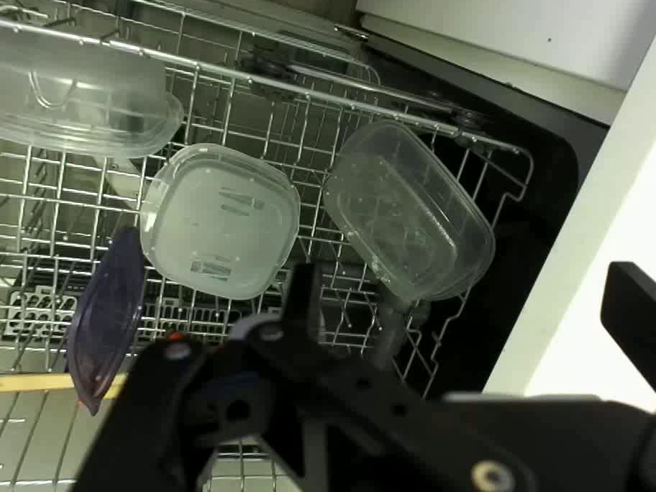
wondering how long the purple container is
0.172 m

Estimate the distance between the camera and the purple container.
0.518 m

